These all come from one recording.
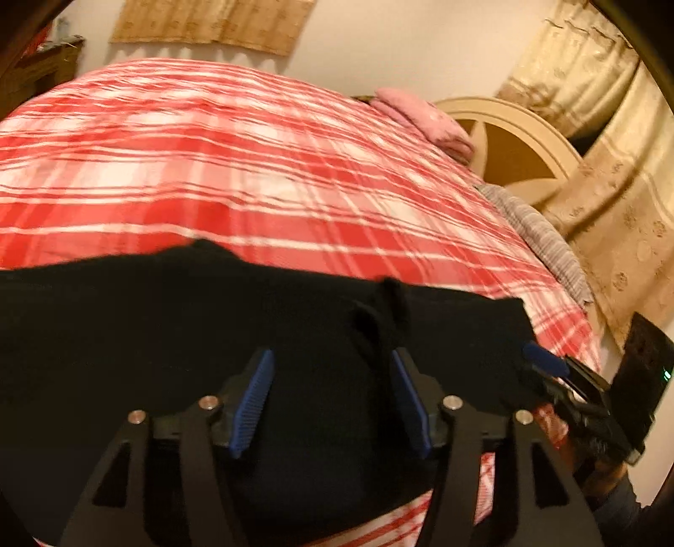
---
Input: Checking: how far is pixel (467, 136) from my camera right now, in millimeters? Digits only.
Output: 1016
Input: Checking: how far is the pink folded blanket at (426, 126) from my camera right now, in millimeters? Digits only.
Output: 952
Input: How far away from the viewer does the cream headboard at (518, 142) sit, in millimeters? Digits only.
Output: 877
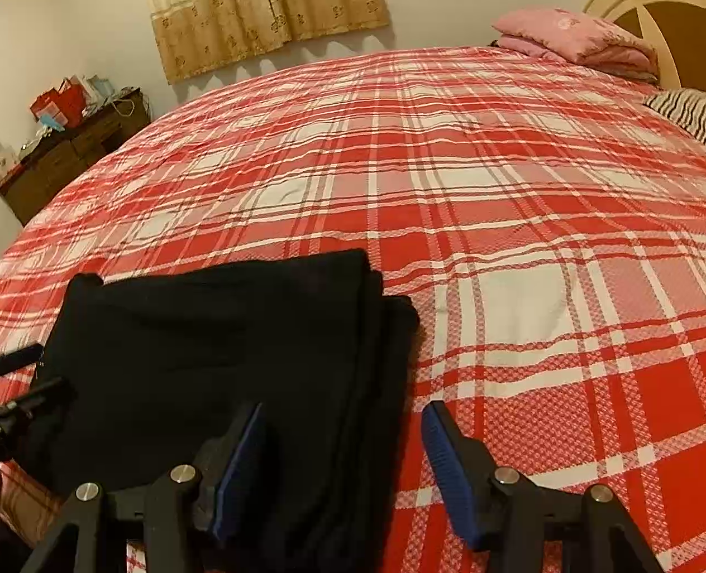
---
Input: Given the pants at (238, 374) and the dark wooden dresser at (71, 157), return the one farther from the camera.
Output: dark wooden dresser
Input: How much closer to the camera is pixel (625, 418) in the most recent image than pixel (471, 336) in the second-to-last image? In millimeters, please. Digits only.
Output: 95
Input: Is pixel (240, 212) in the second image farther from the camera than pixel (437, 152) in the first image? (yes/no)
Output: no
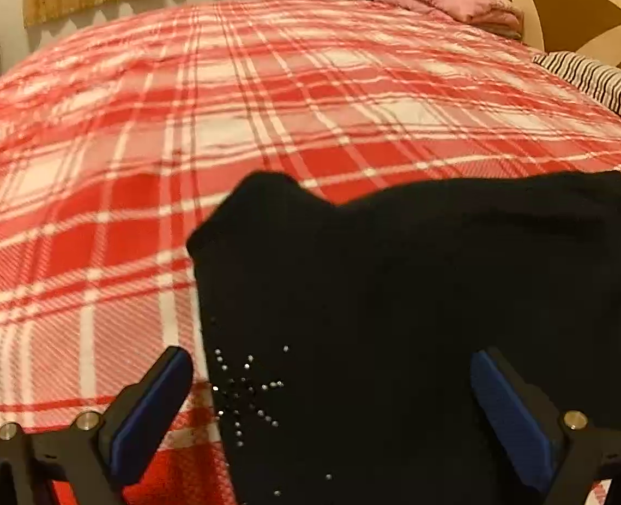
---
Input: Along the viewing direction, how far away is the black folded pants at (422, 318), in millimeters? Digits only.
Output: 116
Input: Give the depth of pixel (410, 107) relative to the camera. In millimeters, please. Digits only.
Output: 278
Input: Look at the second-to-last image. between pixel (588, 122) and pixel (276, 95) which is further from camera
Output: pixel (276, 95)
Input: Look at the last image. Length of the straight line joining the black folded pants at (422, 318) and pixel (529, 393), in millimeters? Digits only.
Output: 50
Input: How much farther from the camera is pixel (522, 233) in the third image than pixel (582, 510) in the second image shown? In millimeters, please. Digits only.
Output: 95
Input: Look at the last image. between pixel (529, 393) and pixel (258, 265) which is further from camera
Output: pixel (258, 265)
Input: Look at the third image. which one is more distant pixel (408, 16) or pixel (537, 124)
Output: pixel (408, 16)
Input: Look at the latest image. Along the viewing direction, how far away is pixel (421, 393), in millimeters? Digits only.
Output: 101
